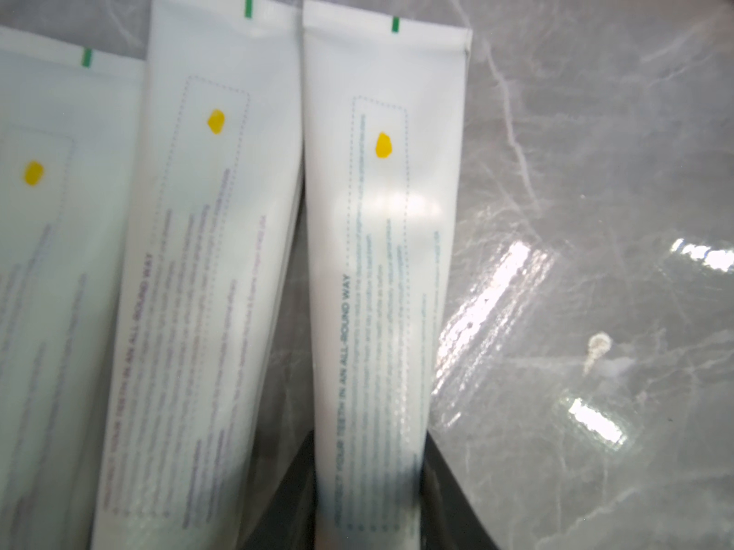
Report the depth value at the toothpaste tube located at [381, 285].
8.3 centimetres

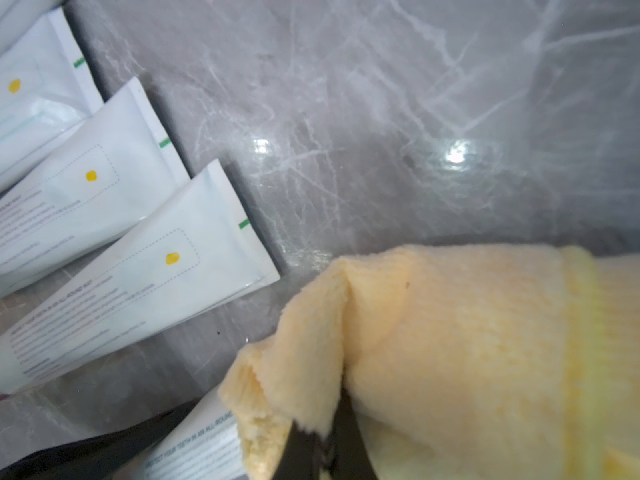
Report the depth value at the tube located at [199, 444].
10.7 centimetres

